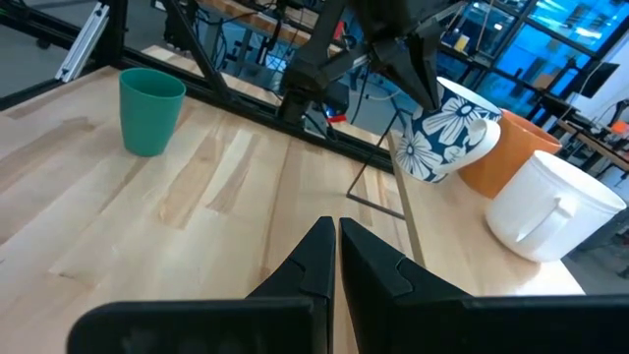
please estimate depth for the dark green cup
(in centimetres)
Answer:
Around 39 cm.
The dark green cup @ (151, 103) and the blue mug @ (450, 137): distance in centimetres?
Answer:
Around 35 cm.
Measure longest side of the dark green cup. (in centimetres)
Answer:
Around 12 cm.
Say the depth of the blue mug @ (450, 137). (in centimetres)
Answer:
Around 35 cm.
